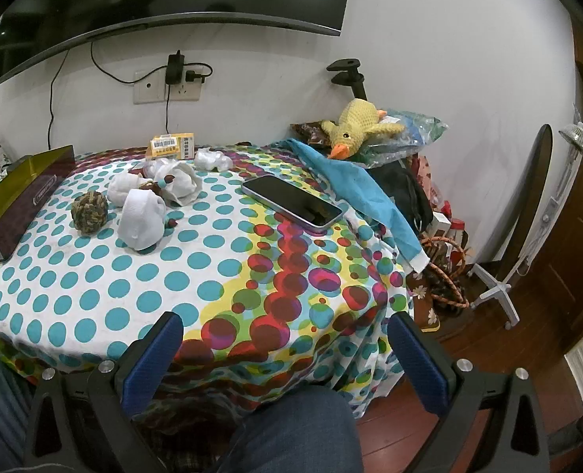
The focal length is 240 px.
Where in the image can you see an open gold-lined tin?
(14, 189)

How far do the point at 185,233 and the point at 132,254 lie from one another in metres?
0.069

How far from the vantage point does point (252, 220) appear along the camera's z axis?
12.15 inches

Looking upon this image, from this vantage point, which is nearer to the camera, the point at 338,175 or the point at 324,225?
the point at 324,225

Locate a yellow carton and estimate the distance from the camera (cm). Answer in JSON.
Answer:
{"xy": [172, 145], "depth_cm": 35.5}

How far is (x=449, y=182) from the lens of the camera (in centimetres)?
80.4

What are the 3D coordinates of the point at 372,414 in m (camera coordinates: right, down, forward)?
(0.324, 0.693, 0.727)

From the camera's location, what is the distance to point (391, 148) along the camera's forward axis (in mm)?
429

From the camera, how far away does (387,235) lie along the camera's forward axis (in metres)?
0.354

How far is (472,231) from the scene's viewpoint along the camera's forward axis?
3.420 feet

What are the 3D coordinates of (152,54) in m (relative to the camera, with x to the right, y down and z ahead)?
(-0.315, -0.427, 0.374)

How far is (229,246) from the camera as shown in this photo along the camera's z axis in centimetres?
26.2

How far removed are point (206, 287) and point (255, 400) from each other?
0.134 meters

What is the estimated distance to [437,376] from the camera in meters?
0.060

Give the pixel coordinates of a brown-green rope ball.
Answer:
(90,213)

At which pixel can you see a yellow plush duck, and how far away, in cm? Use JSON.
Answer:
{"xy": [355, 127], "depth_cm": 41.9}

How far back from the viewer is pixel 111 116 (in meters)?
0.430

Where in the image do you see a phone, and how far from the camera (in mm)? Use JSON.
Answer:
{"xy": [294, 206], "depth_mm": 337}

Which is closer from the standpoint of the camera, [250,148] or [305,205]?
[305,205]

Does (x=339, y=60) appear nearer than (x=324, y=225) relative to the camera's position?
No

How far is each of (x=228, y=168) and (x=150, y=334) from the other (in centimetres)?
38.7

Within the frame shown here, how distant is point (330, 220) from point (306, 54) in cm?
44.4
